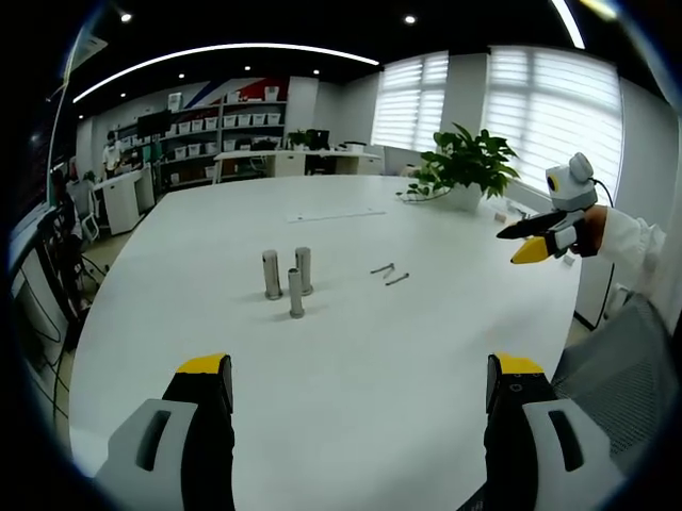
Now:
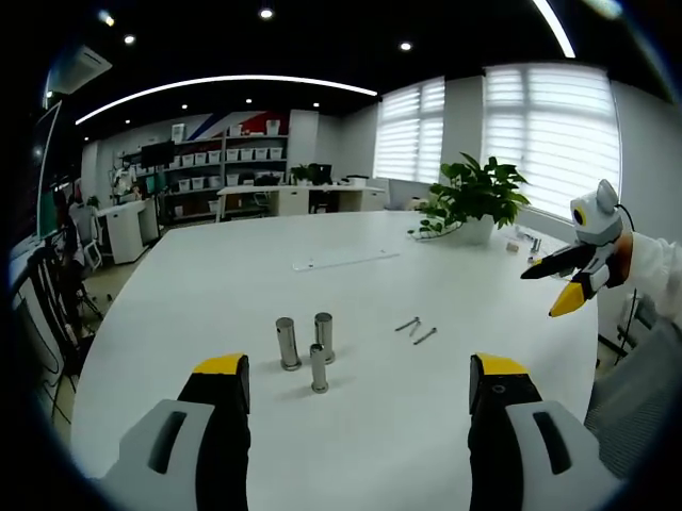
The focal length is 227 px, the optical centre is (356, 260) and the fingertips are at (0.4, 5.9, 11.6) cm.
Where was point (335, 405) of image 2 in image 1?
[309, 328]
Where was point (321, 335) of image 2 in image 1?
[300, 265]
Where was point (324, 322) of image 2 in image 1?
[303, 253]
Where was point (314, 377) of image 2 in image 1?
[292, 304]
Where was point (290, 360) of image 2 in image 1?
[273, 291]
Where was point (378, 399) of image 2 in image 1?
[348, 326]
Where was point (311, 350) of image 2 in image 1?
[289, 275]
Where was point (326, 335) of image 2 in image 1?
[305, 266]
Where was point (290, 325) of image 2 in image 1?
[274, 256]
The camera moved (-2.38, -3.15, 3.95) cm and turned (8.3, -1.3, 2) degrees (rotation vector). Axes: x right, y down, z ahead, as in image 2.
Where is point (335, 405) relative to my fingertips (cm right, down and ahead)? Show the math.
Same point in image 1: (309, 328)
Lens distortion: too large to triangulate
Estimated depth ~ 19.8 cm
Right of the camera ~ -2.2 cm
Down from the camera ~ 14.8 cm
From the fingertips = (right, down, depth) - fingertips = (-2.2, 14.8, 19.8) - (0.4, 5.9, 11.6) = (-2.6, 8.9, 8.2) cm
Between the fingers? no
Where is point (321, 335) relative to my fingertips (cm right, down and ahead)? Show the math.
Same point in image 1: (300, 265)
Lens distortion: too large to triangulate
Estimated depth ~ 23.8 cm
Right of the camera ~ -3.9 cm
Down from the camera ~ 8.3 cm
From the fingertips = (right, down, depth) - fingertips = (-3.9, 8.3, 23.8) - (0.4, 5.9, 11.6) = (-4.3, 2.4, 12.2) cm
Between the fingers? no
